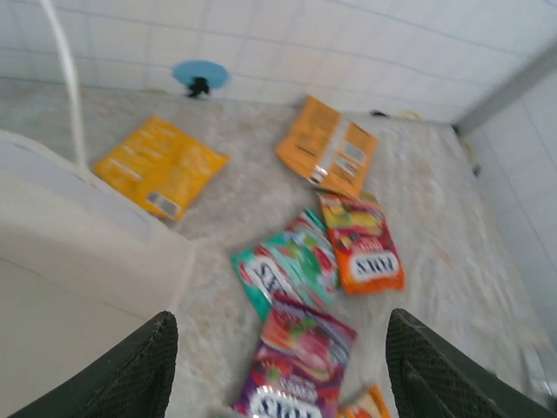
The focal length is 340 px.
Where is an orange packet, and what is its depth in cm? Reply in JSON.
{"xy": [329, 146], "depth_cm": 57.5}
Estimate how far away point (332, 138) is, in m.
0.586
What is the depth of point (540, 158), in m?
0.683
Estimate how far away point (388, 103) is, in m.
0.712
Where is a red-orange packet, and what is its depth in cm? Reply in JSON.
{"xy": [364, 248], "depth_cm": 50.5}
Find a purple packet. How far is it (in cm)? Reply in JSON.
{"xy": [300, 366], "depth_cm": 39.7}
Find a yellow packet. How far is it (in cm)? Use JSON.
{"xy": [161, 165], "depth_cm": 46.5}
